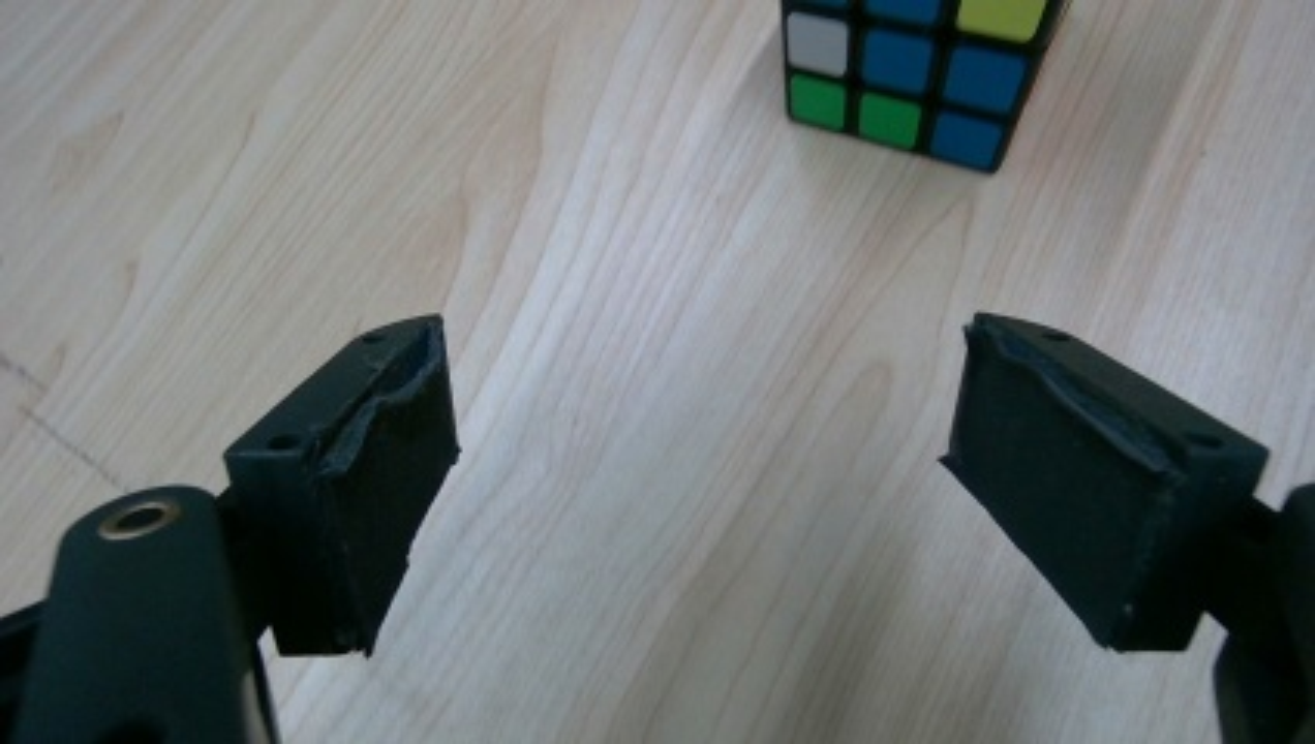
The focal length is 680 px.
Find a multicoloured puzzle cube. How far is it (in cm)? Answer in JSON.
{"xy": [910, 69], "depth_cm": 15.0}
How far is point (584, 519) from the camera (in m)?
0.15
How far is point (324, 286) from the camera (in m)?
0.20
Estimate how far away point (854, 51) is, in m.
0.15
